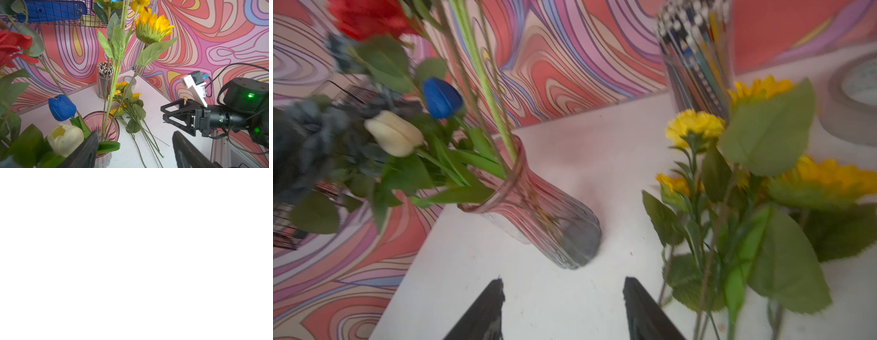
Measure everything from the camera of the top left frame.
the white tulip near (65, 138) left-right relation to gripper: left
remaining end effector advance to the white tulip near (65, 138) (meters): 0.009
